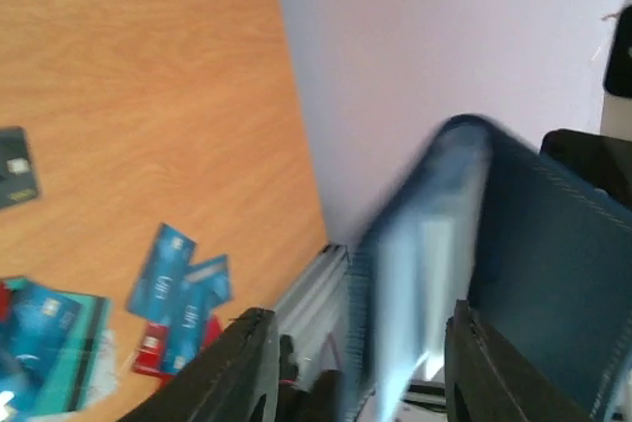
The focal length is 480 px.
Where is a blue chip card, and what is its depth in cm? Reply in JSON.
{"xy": [149, 301], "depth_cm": 44.1}
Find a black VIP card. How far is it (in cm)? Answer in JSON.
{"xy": [1, 180], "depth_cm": 32.8}
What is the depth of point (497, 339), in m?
0.077
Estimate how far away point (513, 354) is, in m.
0.072
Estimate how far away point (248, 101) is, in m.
0.587
